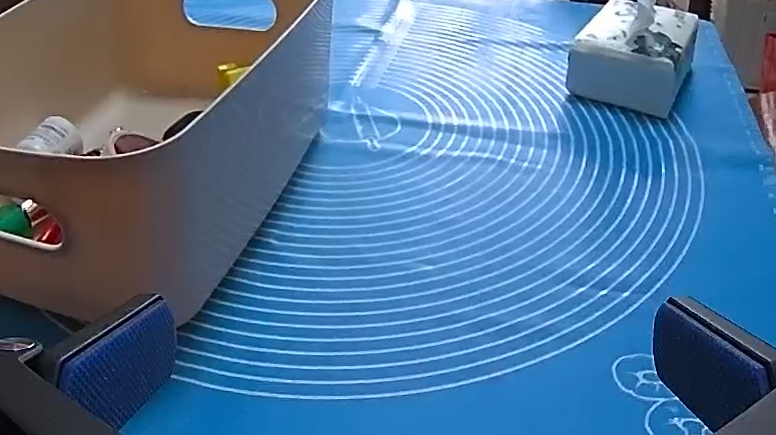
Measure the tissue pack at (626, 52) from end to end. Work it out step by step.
True size ~ 9.7 cm
Opposite edges: (574, 39), (688, 69)
Size in pixels = sqrt((688 - 574)**2 + (69 - 39)**2) = 118 px
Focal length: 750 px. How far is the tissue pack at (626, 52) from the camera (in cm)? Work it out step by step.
Depth = focal length * true size / size in pixels = 750 * 9.7 / 118 = 61.7 cm
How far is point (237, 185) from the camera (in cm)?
38.3
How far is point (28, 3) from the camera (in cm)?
45.5
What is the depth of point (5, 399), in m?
0.074
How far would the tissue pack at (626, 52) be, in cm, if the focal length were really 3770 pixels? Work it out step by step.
Depth = focal length * true size / size in pixels = 3770 * 9.7 / 118 = 309.9 cm
